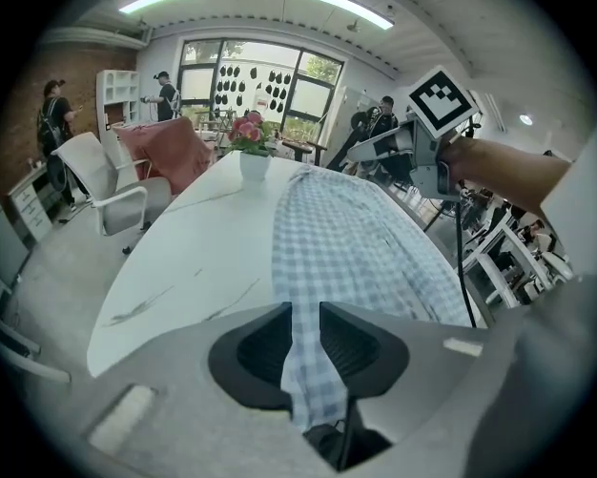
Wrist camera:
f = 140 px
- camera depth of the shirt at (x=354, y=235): 27.8 centimetres.
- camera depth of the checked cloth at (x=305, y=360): 11.6 centimetres.
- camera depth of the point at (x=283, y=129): 285.0 centimetres.
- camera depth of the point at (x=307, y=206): 31.4 centimetres.
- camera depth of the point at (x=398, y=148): 14.8 centimetres.
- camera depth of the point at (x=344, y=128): 235.7 centimetres.
